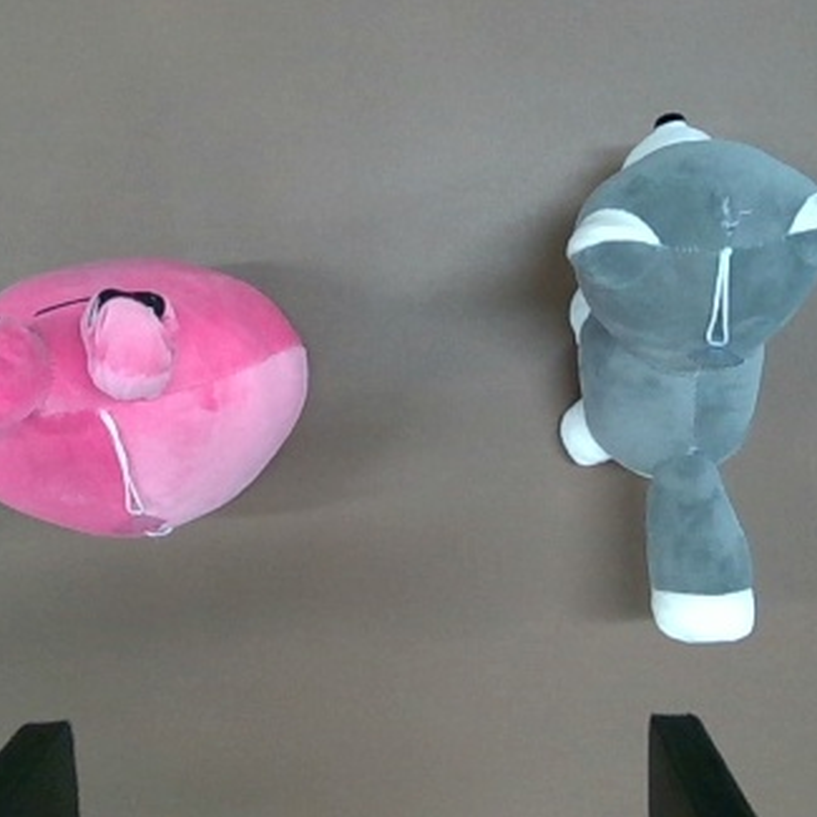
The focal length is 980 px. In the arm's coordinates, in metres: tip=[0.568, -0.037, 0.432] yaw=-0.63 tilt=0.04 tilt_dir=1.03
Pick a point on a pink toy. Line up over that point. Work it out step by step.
Pink toy: at (116, 400)
Spot straight below the gripper: (407, 426)
Gap right in the picture ≈ -0.129 m
Gap up in the picture ≈ 0.033 m
Picture right, in the arm's axes = (cos(yaw), sin(yaw)) = (cos(-0.63), sin(-0.63)) = (0.808, -0.589)
Picture up, in the arm's axes = (-sin(yaw), cos(yaw)) = (0.589, 0.808)
Move = gap right · picture right + gap up · picture up = -0.129 · (0.808, -0.589) + 0.033 · (0.589, 0.808) = (-0.085, 0.103) m
New position = tip + move = (0.568, -0.037) + (-0.085, 0.103) = (0.483, 0.066) m
Length of the move = √((-0.085)² + 0.103²) = 0.134 m
Lined up already (within 0.02 m)? 0.134 ≥ 0.02, so no
